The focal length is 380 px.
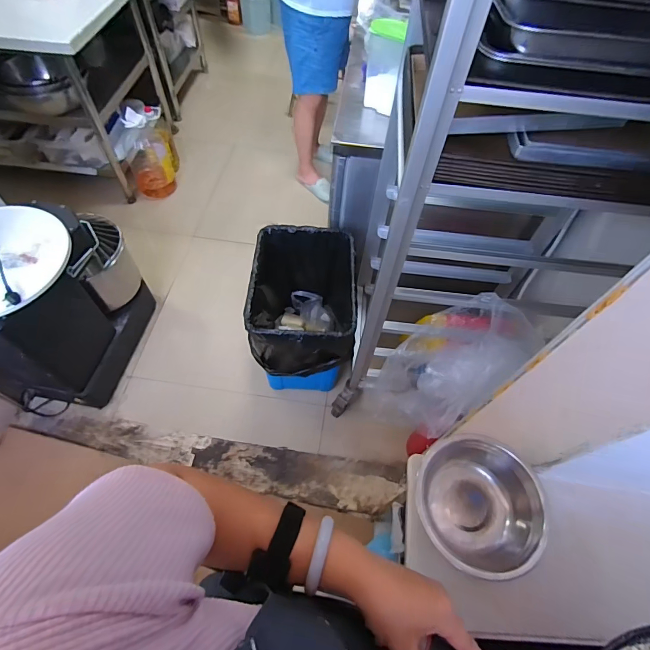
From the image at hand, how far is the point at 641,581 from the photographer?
658 mm

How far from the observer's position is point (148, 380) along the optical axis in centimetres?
158.3

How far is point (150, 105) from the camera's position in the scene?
218.8 centimetres

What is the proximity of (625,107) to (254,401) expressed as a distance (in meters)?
1.37

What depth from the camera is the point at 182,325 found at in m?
1.67

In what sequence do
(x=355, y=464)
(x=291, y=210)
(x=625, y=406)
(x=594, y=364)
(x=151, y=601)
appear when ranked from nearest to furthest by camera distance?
(x=151, y=601)
(x=625, y=406)
(x=594, y=364)
(x=355, y=464)
(x=291, y=210)

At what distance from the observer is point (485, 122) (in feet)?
2.28

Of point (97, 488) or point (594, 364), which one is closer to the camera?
point (97, 488)

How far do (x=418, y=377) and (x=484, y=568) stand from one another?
2.480ft

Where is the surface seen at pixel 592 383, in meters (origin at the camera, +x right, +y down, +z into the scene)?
(0.359, 0.078, 0.507)

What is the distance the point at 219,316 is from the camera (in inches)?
64.14

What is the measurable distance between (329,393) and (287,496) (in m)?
0.42

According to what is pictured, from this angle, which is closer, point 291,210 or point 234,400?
point 234,400

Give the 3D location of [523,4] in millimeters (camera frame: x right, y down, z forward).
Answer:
(293, -473, 558)

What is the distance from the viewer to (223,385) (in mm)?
1536

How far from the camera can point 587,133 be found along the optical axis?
71.6cm

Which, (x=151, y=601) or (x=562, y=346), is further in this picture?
(x=562, y=346)

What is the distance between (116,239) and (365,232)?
2.994 feet

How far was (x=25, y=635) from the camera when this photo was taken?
0.13m

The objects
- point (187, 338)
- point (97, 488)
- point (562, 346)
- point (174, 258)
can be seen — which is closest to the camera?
point (97, 488)

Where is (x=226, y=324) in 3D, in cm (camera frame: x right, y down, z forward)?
(-42.0, -0.3, 160.9)

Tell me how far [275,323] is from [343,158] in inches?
28.64

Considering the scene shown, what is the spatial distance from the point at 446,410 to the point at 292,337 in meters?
0.47
